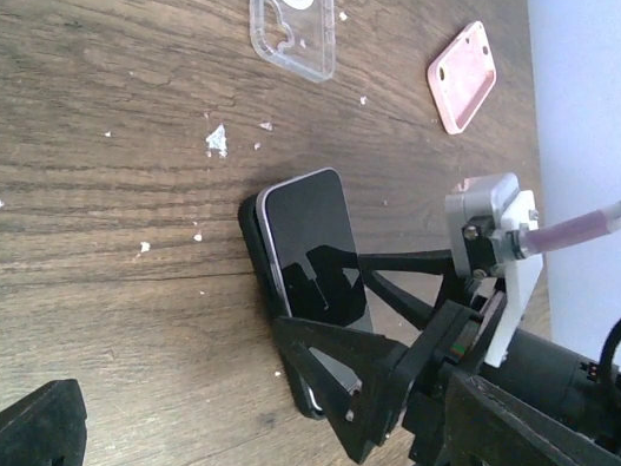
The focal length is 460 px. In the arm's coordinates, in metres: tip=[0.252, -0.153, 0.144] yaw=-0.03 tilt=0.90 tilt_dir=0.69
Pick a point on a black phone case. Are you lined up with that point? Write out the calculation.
Black phone case: pixel (248, 217)
Going straight down, the gripper lands at: (42, 345)
Offset right in the picture ≈ 0.109 m
Offset up in the picture ≈ 0.063 m
Picture right, in the arm's axes = (cos(yaw), sin(yaw)) = (cos(-0.03), sin(-0.03)) = (1.000, -0.030)
Picture up, in the arm's axes = (-sin(yaw), cos(yaw)) = (0.030, 1.000)
Move = offset right × picture right + offset up × picture up = 0.109 × (1.000, -0.030) + 0.063 × (0.030, 1.000) = (0.111, 0.060) m
New position = tip + move = (0.252, -0.153) + (0.111, 0.060) = (0.363, -0.093) m
Distance to move = √(0.111² + 0.060²) = 0.126 m
Lined up (within 0.02 m)? 0.126 ≥ 0.02, so no
